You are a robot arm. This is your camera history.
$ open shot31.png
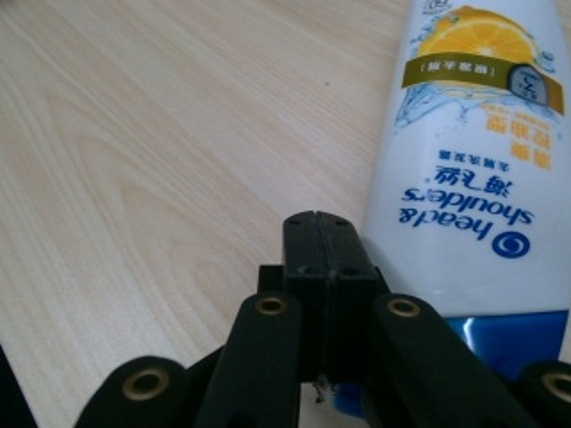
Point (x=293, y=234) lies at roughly 0.093 m from the camera.
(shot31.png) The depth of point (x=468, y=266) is 0.108 m.
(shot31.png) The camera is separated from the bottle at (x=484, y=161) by 0.112 m.
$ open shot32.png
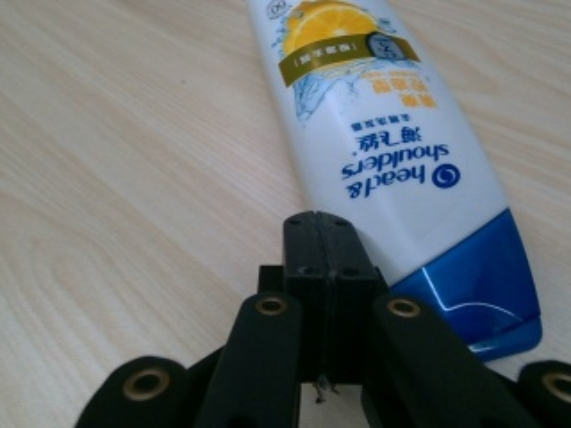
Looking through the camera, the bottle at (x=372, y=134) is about 0.126 m away.
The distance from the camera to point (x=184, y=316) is 0.133 m.
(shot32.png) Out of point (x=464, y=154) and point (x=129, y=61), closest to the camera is point (x=464, y=154).
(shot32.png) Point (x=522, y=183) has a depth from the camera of 0.142 m.
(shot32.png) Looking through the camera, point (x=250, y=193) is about 0.153 m away.
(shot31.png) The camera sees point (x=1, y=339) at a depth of 0.139 m.
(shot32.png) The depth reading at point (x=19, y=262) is 0.150 m.
